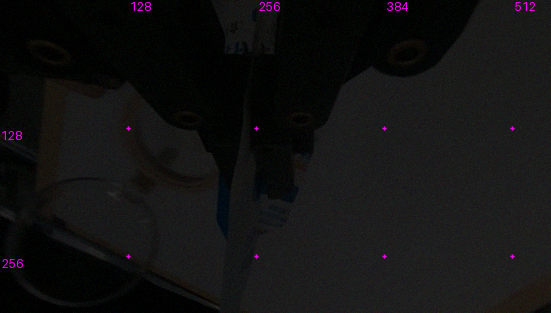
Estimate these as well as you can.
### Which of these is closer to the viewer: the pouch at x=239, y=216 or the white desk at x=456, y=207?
The pouch.

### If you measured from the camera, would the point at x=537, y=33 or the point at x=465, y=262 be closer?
The point at x=537, y=33.

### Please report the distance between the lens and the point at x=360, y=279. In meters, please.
0.378 m.

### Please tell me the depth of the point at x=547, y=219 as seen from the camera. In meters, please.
0.290 m.

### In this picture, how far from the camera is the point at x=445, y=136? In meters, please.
0.272 m.

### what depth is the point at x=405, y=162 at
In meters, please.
0.293 m.

